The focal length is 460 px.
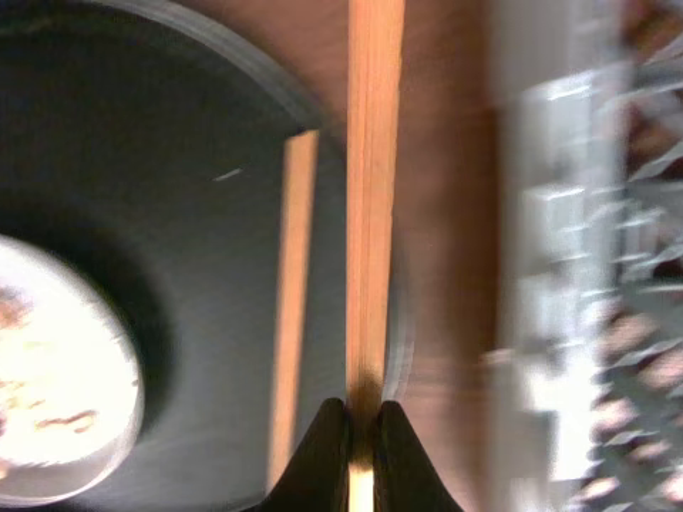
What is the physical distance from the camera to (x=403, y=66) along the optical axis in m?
0.243

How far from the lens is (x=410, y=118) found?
25.0 cm

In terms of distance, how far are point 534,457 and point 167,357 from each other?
223 millimetres

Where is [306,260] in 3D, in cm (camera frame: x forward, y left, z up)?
(27.4, 2.0, -0.3)

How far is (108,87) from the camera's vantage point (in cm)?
25.7

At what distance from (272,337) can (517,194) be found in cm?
16.9

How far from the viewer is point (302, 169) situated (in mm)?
259

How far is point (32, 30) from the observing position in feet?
0.823

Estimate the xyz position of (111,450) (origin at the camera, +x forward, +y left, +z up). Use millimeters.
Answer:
(314, 154, -130)

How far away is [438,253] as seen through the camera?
269mm

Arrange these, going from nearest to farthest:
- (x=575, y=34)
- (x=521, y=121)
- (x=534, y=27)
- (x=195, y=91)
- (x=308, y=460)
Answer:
(x=308, y=460) < (x=575, y=34) < (x=534, y=27) < (x=521, y=121) < (x=195, y=91)

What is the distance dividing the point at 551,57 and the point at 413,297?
14.9 centimetres

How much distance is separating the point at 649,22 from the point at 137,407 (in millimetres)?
361

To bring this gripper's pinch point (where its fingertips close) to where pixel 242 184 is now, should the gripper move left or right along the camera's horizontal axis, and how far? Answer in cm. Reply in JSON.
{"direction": "left", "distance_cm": 6.0}

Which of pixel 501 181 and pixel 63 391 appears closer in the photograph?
pixel 501 181

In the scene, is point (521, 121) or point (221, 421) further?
point (221, 421)

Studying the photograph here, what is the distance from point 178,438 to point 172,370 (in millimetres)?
52

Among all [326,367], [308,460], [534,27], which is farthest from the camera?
[326,367]

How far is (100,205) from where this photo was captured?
0.277 metres

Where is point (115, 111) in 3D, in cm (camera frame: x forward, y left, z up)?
(26.0, 12.5, 8.0)

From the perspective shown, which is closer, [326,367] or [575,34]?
[575,34]

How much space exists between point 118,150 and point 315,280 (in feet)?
0.441

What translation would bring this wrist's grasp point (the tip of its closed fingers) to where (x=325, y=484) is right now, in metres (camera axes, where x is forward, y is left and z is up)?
(-0.031, 0.006, 0.003)

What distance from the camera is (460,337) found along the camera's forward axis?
0.281 meters

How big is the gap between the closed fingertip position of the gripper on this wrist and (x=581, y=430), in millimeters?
128

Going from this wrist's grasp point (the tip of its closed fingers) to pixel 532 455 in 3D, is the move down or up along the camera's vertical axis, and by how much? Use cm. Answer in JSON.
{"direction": "down", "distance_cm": 6.2}

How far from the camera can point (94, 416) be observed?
1.017ft
